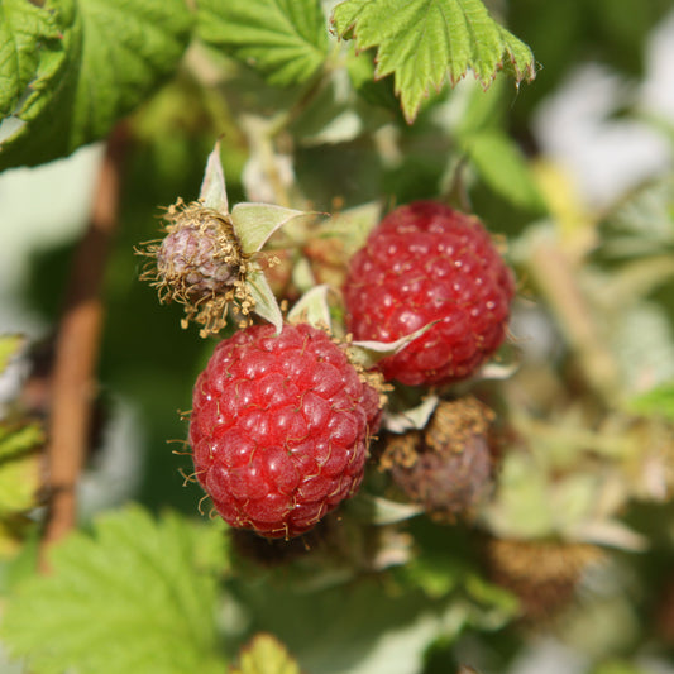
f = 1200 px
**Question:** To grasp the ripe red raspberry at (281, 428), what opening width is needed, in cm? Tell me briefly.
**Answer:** roughly 1.8 centimetres

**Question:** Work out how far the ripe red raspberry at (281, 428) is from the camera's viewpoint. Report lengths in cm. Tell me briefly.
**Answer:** Maybe 10.3 centimetres.

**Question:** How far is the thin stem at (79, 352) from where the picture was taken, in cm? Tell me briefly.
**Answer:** Depth: 14.7 centimetres.

